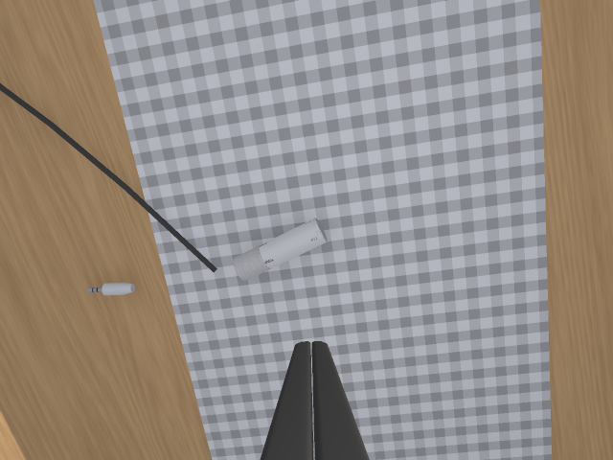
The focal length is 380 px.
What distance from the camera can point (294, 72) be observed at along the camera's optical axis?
9.71 inches

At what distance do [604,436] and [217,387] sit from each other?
0.302 metres

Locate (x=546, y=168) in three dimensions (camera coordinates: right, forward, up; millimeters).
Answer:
(158, 251, 41)

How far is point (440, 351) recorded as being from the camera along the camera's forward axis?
28.5 centimetres

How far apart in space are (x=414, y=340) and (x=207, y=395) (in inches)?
6.67

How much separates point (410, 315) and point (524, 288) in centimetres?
8.1

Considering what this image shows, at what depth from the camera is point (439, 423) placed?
0.300 meters

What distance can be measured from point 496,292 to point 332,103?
176 millimetres

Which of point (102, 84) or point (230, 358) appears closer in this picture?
point (102, 84)

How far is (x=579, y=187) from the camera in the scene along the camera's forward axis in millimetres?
253

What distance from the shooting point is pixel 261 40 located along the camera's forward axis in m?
0.244

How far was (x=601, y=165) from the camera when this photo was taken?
0.815 ft

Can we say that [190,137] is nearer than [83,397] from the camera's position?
Yes

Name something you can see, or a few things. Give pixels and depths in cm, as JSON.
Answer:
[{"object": "plug", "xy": [114, 288], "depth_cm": 28.1}, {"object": "battery", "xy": [280, 249], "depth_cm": 25.6}]

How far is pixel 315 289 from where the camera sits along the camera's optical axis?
280 millimetres

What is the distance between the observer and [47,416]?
322 millimetres

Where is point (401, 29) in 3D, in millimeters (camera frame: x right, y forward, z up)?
(59, 237, 125)

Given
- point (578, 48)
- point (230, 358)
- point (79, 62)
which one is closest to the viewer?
point (578, 48)
